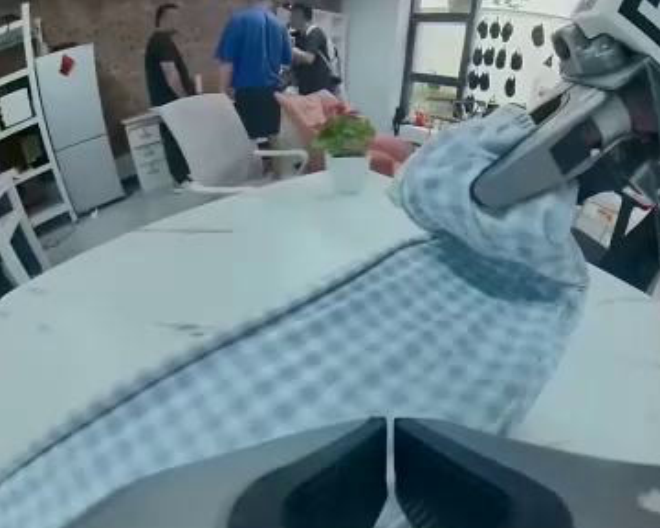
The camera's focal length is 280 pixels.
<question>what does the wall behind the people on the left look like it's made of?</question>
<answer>Brick</answer>
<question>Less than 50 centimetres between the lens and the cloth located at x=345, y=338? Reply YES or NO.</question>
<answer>YES</answer>
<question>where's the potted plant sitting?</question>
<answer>It's on the white table, near its far edge.</answer>
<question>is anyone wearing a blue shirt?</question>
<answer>Yes, one person is.</answer>
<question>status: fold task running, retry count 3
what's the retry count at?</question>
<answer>3 retries</answer>
